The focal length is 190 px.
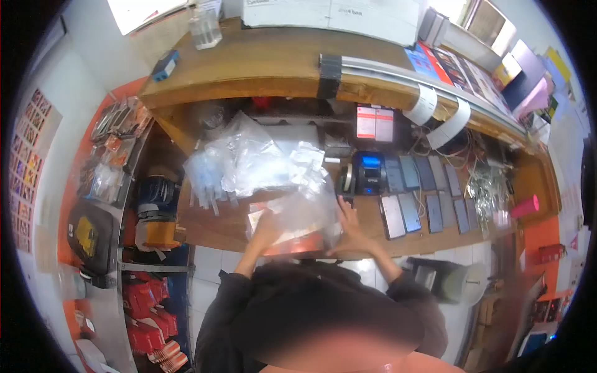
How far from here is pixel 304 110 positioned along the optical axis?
0.748 m

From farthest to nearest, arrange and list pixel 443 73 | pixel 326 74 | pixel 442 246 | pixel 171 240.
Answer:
pixel 171 240 > pixel 442 246 > pixel 443 73 > pixel 326 74

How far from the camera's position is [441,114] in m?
0.400

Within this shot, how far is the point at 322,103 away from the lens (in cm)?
74.5

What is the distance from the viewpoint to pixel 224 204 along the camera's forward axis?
0.654 metres

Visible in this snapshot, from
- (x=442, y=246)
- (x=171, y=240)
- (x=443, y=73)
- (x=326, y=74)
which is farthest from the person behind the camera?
(x=171, y=240)

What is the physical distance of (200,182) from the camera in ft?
2.221

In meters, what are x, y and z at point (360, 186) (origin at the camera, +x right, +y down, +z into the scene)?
(0.199, 0.016, 0.654)

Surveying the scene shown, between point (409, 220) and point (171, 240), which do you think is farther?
point (171, 240)

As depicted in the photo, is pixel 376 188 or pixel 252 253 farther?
pixel 376 188

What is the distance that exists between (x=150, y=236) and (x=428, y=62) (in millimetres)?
1916

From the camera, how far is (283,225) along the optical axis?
51.7cm

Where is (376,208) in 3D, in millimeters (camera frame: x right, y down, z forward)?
(273, 101, 678)

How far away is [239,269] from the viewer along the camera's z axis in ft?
1.439

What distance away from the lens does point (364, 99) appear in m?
0.413

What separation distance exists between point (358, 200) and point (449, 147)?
0.577 m

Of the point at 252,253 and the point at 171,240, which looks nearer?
the point at 252,253

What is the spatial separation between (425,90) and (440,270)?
1.130m

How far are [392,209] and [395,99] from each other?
0.428 meters

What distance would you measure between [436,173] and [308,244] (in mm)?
664

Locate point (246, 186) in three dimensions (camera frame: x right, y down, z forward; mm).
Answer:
(-207, 16, 676)

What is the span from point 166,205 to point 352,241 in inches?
54.76

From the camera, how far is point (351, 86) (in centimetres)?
38.4
